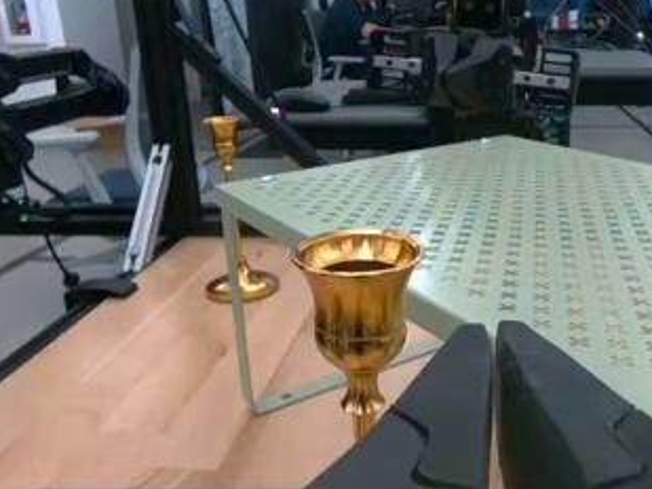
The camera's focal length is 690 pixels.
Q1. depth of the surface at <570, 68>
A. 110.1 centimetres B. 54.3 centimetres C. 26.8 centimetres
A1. B.

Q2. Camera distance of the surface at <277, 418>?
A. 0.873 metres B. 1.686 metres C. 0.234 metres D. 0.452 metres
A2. D.

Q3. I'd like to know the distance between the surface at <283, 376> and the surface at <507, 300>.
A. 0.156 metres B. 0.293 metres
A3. B.

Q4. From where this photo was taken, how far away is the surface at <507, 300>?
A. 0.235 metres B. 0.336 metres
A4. A.

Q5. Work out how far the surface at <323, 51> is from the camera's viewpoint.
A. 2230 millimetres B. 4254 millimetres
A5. B.

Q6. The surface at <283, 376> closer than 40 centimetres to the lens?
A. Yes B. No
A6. B.

